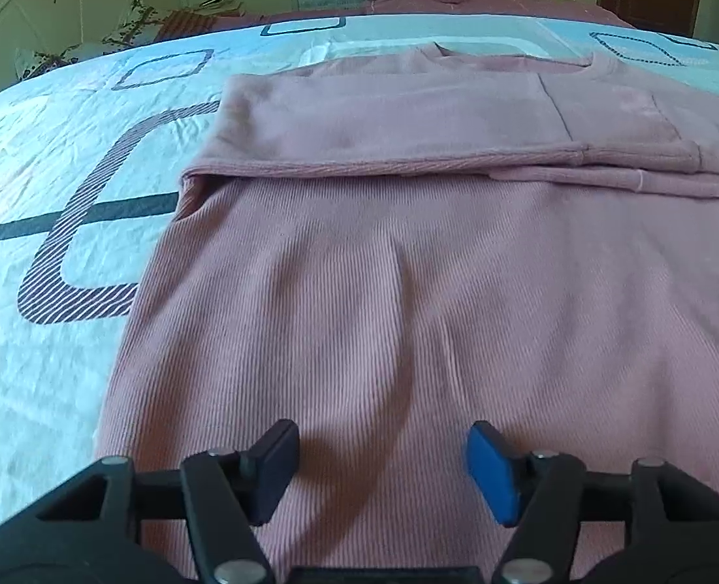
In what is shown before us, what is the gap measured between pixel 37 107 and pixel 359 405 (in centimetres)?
55.2

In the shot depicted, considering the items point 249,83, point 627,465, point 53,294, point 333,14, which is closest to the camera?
point 627,465

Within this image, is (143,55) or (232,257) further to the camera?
(143,55)

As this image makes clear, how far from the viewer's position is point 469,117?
1.013 feet

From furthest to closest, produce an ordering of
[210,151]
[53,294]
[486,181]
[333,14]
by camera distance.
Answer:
1. [333,14]
2. [210,151]
3. [486,181]
4. [53,294]

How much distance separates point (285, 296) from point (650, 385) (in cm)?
15.1

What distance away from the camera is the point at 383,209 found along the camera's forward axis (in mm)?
247

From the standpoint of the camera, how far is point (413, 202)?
0.251m

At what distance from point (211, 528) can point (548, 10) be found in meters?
1.946

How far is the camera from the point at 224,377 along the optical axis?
17.5 centimetres

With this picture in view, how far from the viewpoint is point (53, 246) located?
10.06 inches

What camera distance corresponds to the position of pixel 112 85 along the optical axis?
46.8 cm

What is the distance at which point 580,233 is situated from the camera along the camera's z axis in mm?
226

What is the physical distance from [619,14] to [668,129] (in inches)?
125.44

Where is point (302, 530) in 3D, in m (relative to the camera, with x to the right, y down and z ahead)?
(-0.018, 0.071, 0.132)

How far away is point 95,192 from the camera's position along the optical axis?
297 mm

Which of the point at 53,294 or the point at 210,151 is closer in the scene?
the point at 53,294

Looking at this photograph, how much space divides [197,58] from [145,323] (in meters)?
0.431

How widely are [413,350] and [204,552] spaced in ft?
0.418

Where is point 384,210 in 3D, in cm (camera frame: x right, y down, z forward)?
(1.3, -4.2, 24.7)

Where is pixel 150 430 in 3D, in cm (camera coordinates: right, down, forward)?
(-7.5, 4.8, 15.7)

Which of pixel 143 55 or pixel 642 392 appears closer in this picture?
pixel 642 392

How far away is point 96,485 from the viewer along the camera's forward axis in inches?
3.30
